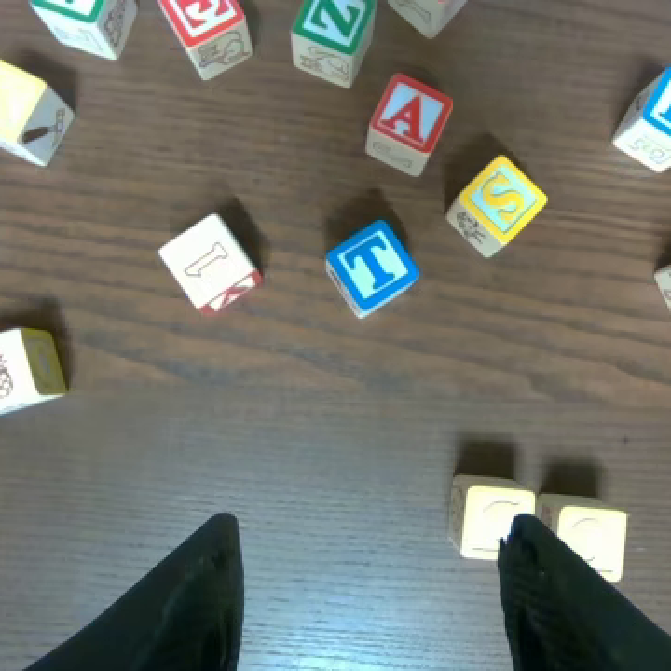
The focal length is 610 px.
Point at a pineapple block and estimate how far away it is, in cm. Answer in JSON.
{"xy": [4, 366], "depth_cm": 24.5}
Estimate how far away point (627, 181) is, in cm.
30.2
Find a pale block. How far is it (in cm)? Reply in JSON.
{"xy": [489, 500], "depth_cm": 25.6}
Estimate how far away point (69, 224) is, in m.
0.281
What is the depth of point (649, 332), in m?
0.297
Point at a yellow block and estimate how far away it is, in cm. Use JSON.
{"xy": [0, 94], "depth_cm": 25.3}
